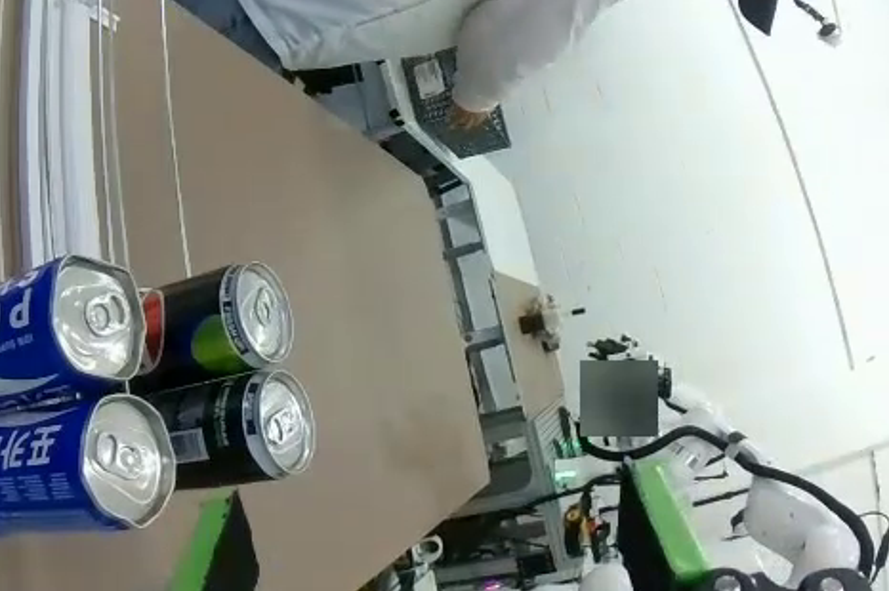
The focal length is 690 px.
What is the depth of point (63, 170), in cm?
41.6
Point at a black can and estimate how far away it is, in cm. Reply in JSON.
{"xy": [241, 429], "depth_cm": 32.2}
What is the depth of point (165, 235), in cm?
52.0
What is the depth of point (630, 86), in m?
4.755
